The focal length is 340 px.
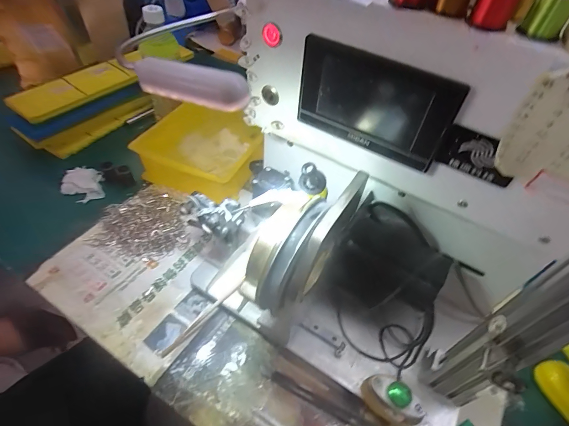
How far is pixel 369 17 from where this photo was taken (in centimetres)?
25.2

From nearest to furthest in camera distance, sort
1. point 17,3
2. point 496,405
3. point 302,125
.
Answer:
point 302,125, point 496,405, point 17,3

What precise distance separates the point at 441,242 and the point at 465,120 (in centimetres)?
17.7

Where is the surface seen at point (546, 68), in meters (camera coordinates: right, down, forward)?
(0.168, -0.093, 0.216)

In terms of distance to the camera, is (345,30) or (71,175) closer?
(345,30)

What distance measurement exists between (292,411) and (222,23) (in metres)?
0.931

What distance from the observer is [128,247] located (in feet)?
1.594

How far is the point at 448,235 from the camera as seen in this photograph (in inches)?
15.32

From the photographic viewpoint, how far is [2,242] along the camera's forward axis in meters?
0.632

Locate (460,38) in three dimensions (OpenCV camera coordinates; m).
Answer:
(0.121, -0.120, 0.232)

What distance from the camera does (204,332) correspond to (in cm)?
41.6

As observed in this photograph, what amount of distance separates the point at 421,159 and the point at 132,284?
38.7 cm

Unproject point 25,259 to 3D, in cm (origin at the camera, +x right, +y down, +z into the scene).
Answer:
(-49.4, 8.9, 64.3)

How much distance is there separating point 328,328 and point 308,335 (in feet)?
0.085

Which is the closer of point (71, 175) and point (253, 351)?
point (253, 351)

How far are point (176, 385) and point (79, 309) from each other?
16.1 cm

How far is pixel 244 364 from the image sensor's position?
1.299ft

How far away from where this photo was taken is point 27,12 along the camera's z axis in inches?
25.91

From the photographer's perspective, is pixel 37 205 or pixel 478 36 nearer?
pixel 478 36

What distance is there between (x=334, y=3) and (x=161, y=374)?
1.328 ft

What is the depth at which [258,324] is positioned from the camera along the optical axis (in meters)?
0.402

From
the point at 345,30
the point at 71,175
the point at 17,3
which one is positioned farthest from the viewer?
the point at 17,3

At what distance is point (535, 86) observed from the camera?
22.2 centimetres
